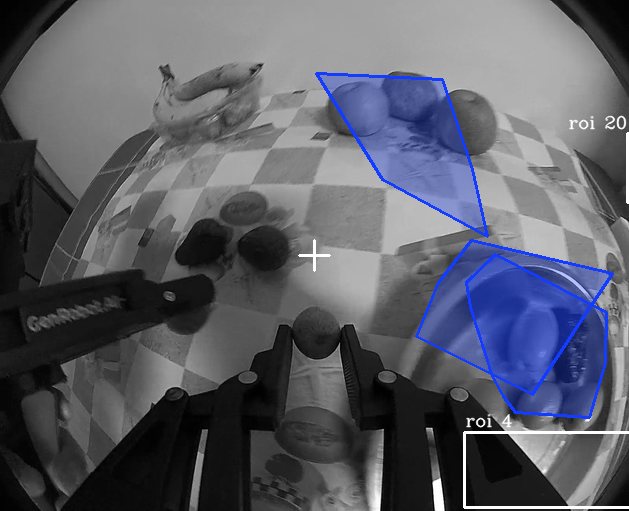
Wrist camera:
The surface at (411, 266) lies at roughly 169 mm from the camera.
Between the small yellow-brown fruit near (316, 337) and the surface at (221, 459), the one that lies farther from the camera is the small yellow-brown fruit near (316, 337).
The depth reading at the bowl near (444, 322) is 122 mm.
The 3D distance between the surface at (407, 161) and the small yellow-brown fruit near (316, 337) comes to 196 mm.
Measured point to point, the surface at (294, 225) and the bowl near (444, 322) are 139 mm apart.
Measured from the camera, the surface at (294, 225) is 202 mm away.
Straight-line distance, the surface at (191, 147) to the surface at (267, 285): 294 mm.
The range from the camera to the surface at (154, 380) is 161 mm.
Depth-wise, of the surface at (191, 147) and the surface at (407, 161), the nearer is the surface at (407, 161).
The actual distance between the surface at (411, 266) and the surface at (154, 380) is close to 234 mm.
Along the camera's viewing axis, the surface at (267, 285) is 185 mm out.
